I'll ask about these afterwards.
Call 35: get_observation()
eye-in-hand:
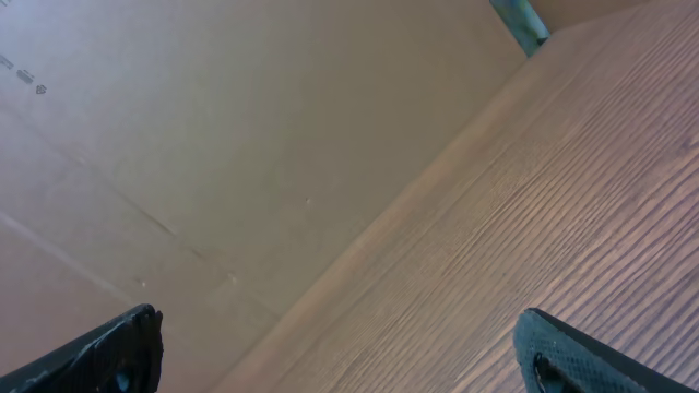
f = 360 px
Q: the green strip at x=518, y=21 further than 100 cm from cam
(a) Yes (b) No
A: b
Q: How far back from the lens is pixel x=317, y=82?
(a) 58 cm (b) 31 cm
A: a
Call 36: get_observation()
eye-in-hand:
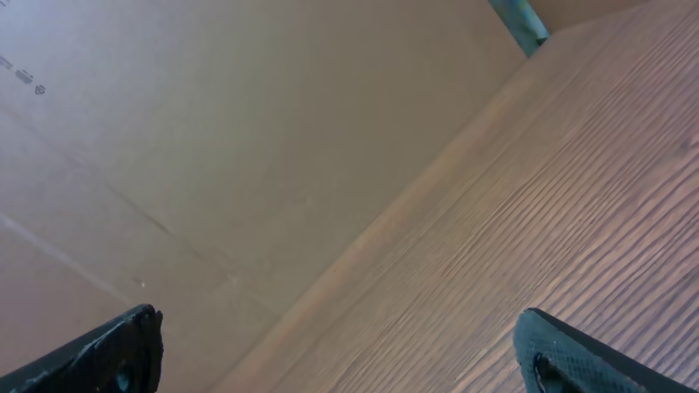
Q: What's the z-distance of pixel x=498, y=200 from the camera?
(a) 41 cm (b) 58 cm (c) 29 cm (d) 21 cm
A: a
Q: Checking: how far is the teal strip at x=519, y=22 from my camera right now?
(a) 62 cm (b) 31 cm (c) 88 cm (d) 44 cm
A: a
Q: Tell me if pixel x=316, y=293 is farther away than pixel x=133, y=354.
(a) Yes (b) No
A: a
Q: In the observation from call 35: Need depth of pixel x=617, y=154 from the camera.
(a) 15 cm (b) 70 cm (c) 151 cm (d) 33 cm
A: d
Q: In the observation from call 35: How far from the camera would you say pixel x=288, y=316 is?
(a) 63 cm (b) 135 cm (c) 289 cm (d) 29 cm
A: a
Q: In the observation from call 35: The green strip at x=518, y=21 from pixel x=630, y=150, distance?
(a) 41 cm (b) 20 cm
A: a
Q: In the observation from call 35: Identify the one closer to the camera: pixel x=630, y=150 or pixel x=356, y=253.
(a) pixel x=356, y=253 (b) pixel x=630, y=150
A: b
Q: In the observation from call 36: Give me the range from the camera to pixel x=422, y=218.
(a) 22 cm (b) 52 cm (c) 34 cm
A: b
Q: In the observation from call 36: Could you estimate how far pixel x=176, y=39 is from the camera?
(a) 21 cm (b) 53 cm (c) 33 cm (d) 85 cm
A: b
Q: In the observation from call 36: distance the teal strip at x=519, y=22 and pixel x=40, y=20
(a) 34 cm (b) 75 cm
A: b
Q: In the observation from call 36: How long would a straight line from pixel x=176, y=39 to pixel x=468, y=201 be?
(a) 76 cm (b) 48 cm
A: b
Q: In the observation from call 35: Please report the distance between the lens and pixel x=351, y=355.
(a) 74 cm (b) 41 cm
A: b
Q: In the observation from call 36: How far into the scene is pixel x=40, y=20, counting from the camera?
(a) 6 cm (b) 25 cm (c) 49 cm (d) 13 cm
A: c
